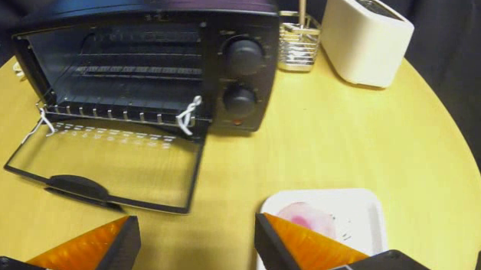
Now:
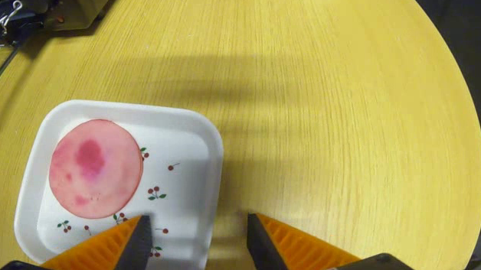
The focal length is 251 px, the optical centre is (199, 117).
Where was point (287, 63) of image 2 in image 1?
[382, 156]
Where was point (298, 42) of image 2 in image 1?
[382, 141]
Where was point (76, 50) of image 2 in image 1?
[242, 150]
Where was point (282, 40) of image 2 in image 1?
[375, 141]
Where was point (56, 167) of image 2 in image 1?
hidden
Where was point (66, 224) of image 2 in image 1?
out of view
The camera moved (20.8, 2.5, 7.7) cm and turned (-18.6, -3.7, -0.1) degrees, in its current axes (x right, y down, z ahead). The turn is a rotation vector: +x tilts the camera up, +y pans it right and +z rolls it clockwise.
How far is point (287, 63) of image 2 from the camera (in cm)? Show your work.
Same point in image 1: (382, 156)
Lens distortion: too large to triangulate
Estimated depth ≈ 20.1 cm
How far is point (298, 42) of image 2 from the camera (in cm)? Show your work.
Same point in image 1: (382, 141)
Lens distortion: too large to triangulate
Estimated depth ≈ 21.1 cm
